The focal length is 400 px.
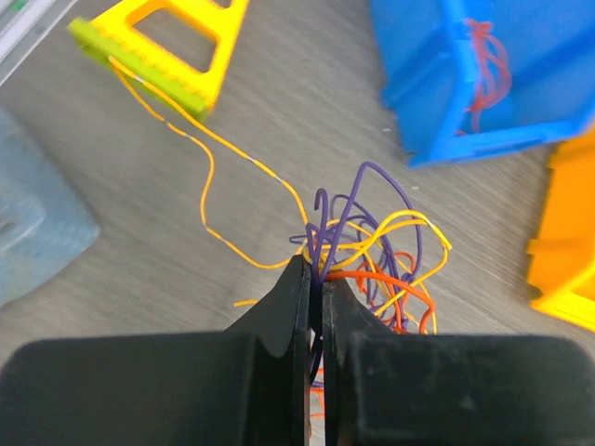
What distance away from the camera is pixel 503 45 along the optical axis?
14.32 inches

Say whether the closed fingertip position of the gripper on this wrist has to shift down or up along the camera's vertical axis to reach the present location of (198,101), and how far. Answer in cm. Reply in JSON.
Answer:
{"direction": "up", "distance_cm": 10.4}

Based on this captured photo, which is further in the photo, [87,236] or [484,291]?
[484,291]

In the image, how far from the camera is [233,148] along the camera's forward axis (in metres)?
0.31

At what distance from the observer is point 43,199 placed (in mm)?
225

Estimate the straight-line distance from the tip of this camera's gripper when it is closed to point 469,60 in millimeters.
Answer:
172

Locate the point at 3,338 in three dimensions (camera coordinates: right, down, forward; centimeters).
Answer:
(-18.6, 7.4, 26.7)

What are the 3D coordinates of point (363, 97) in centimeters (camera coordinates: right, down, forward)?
(5.7, -10.8, 34.0)

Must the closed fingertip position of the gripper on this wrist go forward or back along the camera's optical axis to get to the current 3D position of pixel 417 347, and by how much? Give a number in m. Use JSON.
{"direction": "back", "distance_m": 0.116}

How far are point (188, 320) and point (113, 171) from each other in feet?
0.39

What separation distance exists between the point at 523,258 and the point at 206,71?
321 mm

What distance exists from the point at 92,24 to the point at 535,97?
0.35 meters

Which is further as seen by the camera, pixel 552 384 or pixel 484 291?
pixel 484 291

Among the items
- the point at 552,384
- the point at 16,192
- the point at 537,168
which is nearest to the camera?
the point at 552,384

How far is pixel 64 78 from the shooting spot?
29.1 centimetres

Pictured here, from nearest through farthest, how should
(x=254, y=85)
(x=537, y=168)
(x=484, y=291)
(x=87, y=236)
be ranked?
(x=87, y=236) < (x=254, y=85) < (x=484, y=291) < (x=537, y=168)

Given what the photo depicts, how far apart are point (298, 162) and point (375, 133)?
0.238ft

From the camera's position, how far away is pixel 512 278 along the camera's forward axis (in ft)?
1.16

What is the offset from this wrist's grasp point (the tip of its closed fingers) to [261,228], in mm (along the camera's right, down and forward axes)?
(-34, -15, 161)

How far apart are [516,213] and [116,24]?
1.188ft

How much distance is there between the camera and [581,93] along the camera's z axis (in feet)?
0.99

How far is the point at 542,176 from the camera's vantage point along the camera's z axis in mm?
373

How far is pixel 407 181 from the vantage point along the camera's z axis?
341 mm

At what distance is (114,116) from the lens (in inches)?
11.63

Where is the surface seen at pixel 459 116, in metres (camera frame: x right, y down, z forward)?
(0.107, -0.070, 0.256)

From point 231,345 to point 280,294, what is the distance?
0.07 m
